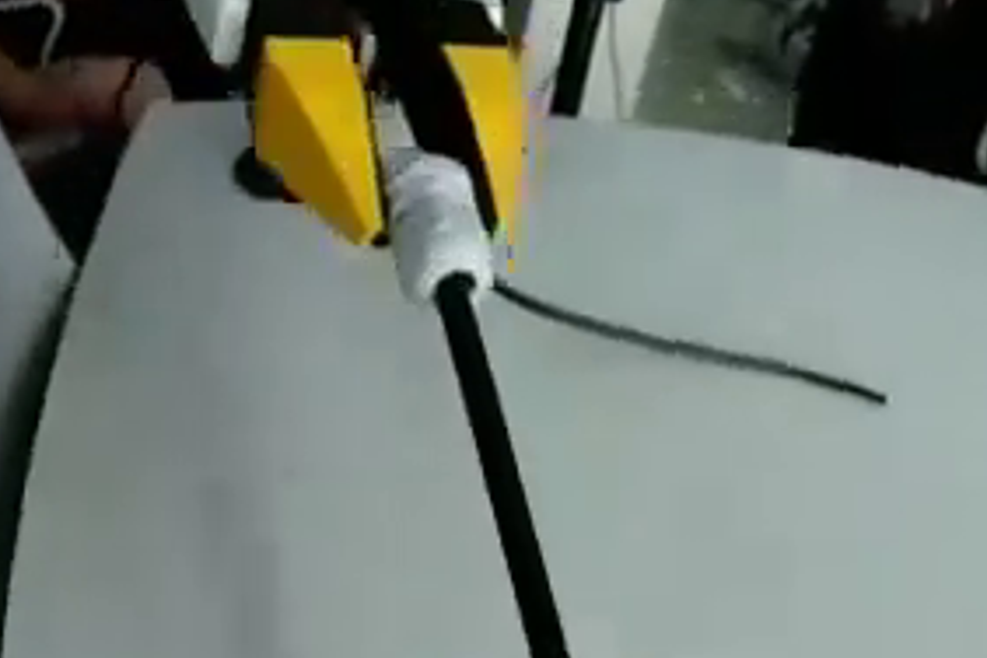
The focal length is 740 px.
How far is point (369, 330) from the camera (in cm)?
37.5
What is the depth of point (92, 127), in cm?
76.8
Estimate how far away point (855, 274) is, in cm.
56.0
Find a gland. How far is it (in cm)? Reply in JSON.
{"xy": [432, 218], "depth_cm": 14.3}
